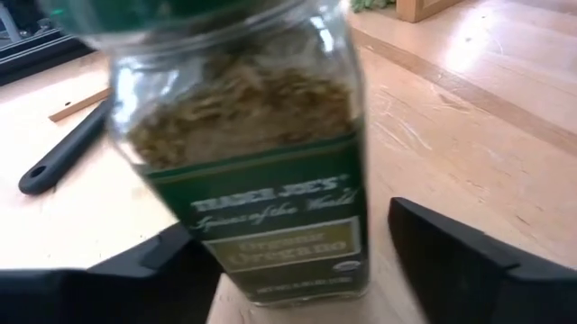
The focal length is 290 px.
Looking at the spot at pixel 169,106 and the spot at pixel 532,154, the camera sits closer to the spot at pixel 169,106.
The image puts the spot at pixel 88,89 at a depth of 0.262 meters.
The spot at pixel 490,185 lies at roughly 0.115 meters from the camera.
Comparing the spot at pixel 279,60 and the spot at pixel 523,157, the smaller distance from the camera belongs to the spot at pixel 279,60.
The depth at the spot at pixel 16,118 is 0.252 meters.
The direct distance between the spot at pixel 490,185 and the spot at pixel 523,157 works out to 0.021 meters.
